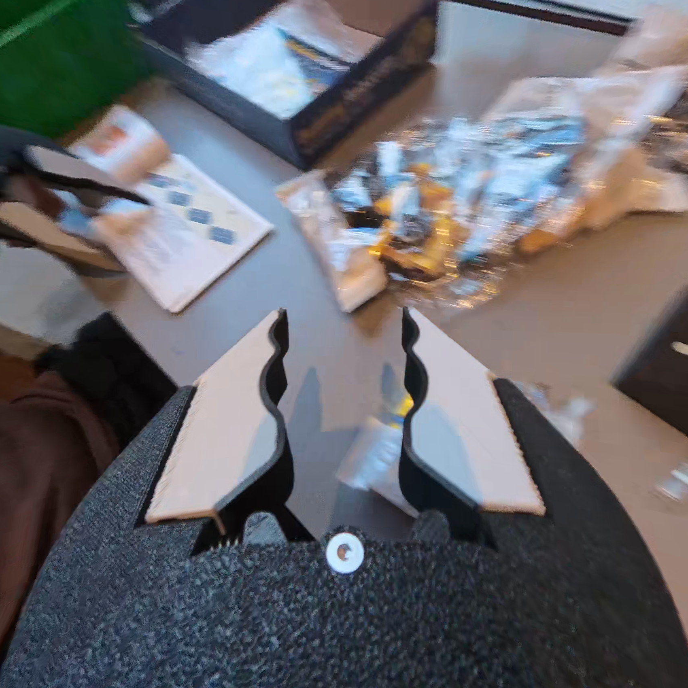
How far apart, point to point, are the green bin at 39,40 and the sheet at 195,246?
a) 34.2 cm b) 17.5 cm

a) 34.2 cm

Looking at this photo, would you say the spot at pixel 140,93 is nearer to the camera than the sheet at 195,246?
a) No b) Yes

a) No

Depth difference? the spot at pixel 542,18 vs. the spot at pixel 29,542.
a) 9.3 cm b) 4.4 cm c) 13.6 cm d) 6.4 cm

c) 13.6 cm

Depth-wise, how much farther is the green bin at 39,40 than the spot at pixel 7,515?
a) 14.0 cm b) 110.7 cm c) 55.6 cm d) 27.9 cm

a) 14.0 cm

